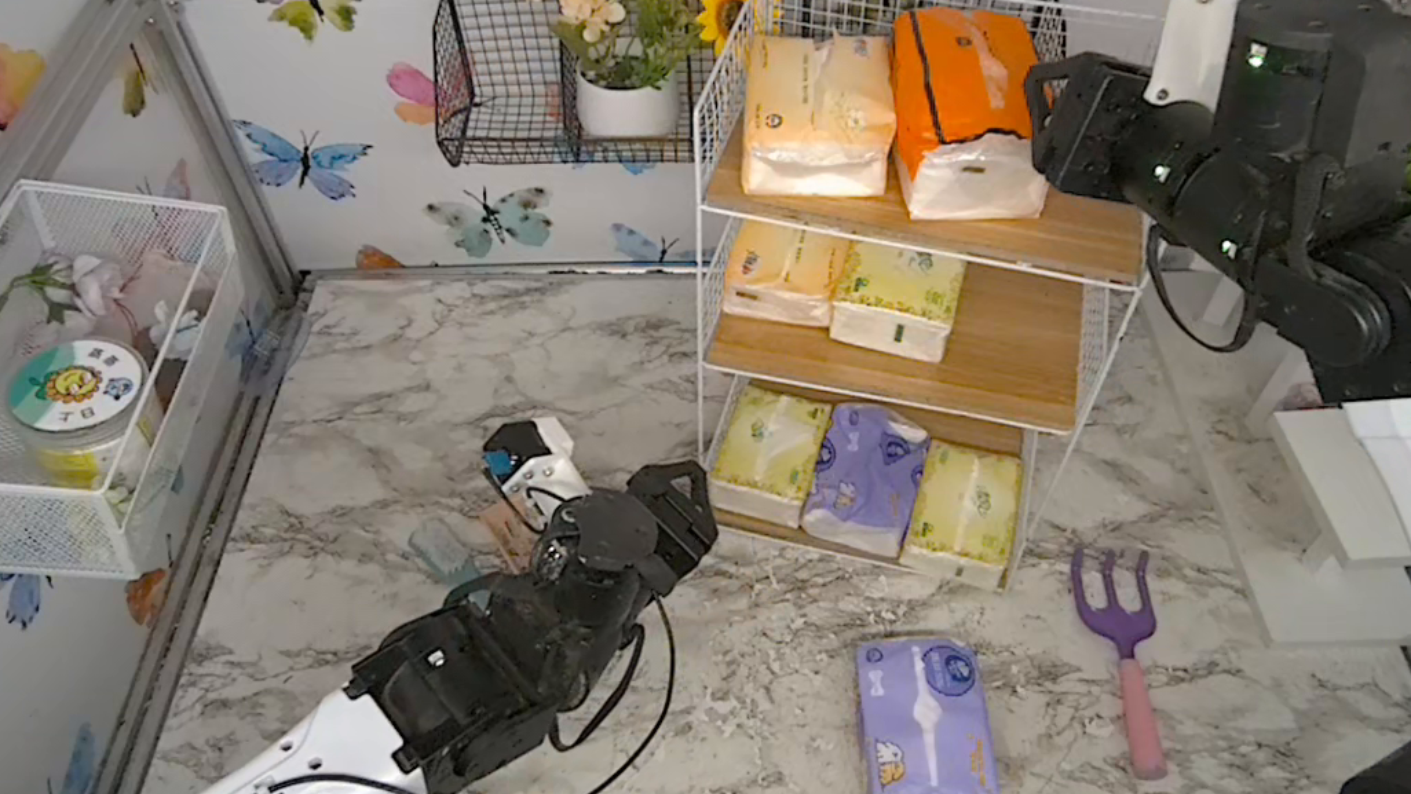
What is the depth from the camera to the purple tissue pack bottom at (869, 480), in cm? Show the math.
Opposite edges: (815, 465), (923, 495)
Actual span ≈ 10.6 cm
Span in the image = √((923 - 815)² + (495 - 465)²) = 112 px
Focal length ≈ 1040 px
Distance from the camera = focal length × actual span / span in the image = 1040 × 10.6 / 112 = 98.4 cm
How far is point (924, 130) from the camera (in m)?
0.664
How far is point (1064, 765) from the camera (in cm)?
87.3
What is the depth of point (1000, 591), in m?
0.965
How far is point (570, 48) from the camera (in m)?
0.884
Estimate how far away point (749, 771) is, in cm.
87.2
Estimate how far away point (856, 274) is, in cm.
81.7
